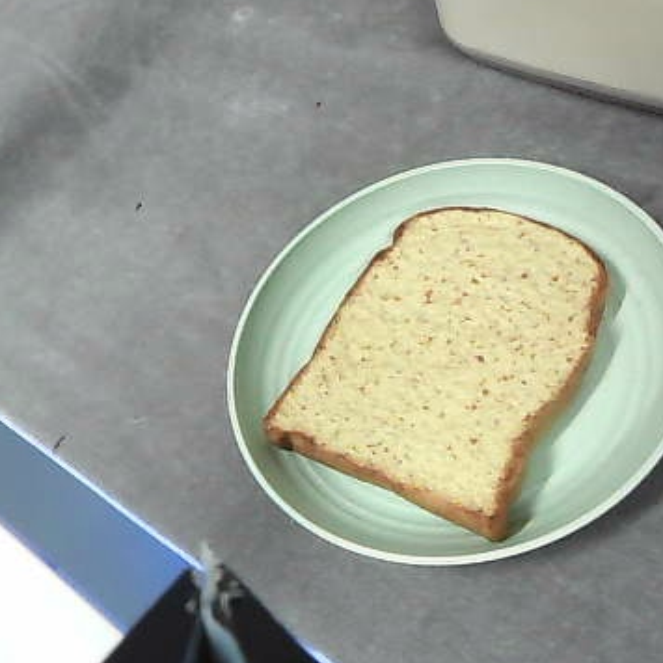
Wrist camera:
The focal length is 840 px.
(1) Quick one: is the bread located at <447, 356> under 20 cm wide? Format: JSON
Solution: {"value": true}
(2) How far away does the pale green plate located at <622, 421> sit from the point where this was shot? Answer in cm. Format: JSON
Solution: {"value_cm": 34.7}
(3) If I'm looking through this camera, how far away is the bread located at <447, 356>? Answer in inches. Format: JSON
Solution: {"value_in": 14.4}
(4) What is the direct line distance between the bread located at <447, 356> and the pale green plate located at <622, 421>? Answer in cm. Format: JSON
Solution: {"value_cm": 7.5}
